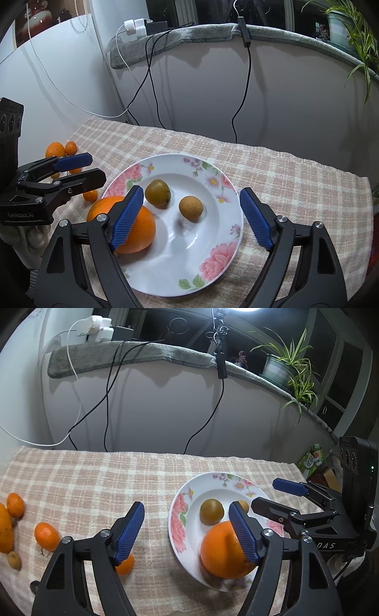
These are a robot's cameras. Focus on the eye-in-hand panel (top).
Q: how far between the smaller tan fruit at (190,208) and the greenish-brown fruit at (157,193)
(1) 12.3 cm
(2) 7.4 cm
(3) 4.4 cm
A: (3) 4.4 cm
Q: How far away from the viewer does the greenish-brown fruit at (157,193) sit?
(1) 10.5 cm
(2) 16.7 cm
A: (2) 16.7 cm
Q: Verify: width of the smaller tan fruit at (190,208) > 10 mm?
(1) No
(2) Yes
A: (2) Yes
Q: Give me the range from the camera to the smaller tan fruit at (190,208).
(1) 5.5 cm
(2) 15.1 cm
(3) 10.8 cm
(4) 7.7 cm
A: (2) 15.1 cm
